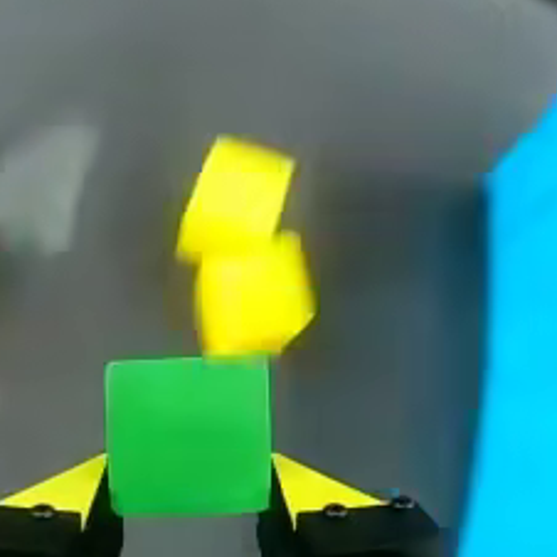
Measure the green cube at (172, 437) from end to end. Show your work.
Physical size ≈ 3.5 cm
Opposite edges: (107, 439), (270, 435)
Size in the image = √((270 - 107)² + (439 - 435)²) = 163 px
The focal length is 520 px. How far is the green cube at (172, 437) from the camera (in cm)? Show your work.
Depth = focal length × physical size / size in the image = 520 × 3.5 / 163 = 11.2 cm
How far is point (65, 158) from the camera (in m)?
0.209
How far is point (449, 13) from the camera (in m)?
0.261
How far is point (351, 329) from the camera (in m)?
0.195
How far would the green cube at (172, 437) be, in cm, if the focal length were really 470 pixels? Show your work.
Depth = focal length × physical size / size in the image = 470 × 3.5 / 163 = 10.1 cm
